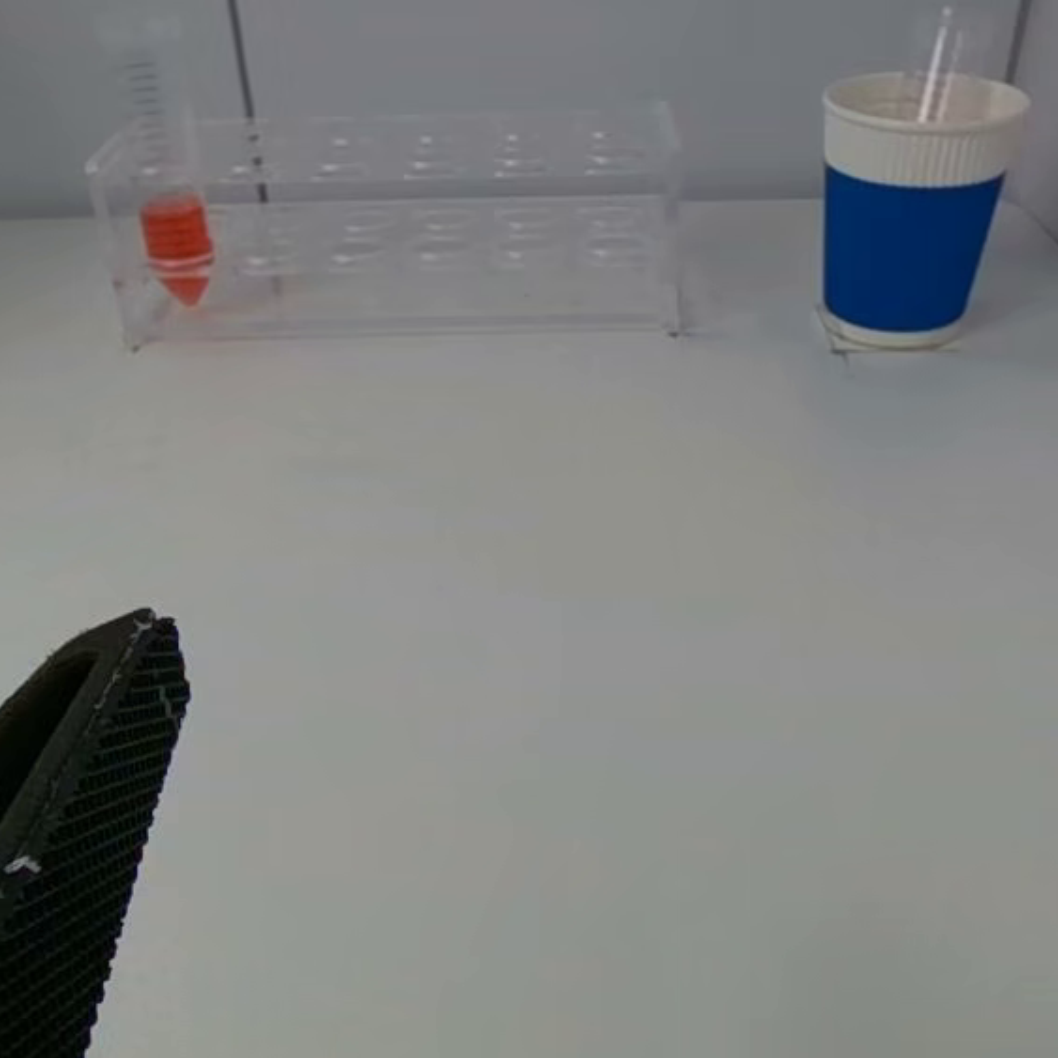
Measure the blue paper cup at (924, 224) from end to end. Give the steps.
True size ≈ 8.8 cm
Endpoints: (923, 347), (926, 122)
Size in the image = √((926 - 923)² + (347 - 122)²) = 225 px
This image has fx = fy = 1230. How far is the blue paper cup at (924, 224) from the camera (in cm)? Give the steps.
Distance = focal length × true size / size in the image = 1230 × 8.8 / 225 = 48.1 cm
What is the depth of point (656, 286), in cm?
53.1
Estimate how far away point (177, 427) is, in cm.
46.5
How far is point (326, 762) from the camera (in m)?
0.318
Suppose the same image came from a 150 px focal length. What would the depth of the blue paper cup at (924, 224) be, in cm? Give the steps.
Distance = focal length × true size / size in the image = 150 × 8.8 / 225 = 5.9 cm
